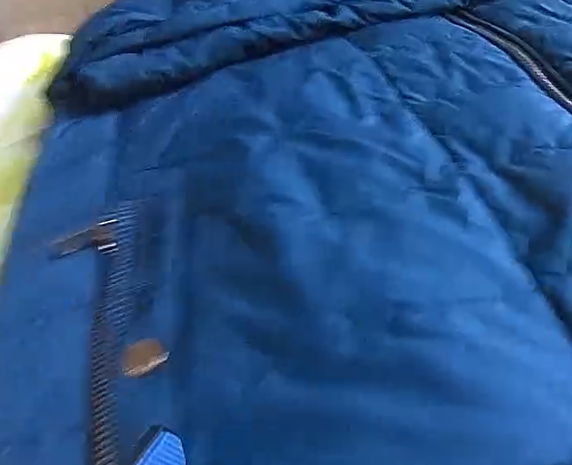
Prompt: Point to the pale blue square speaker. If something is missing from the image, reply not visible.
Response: not visible

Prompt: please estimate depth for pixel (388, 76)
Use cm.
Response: 21.4

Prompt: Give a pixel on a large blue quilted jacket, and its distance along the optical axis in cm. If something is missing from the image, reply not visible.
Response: (398, 256), 13.8 centimeters

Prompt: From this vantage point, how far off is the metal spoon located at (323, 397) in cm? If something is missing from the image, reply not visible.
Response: not visible

